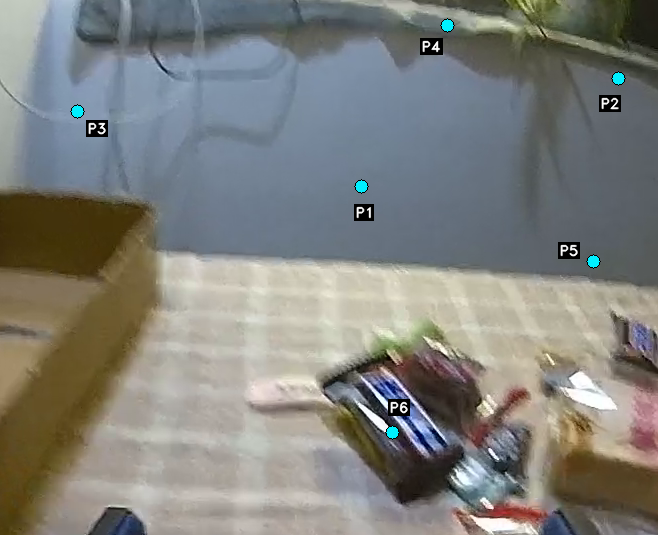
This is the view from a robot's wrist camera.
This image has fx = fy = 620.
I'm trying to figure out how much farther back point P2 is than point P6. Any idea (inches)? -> 21.3
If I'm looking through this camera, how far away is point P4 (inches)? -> 30.8
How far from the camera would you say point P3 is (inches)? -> 32.0
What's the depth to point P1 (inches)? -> 34.8
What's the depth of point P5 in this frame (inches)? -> 37.4
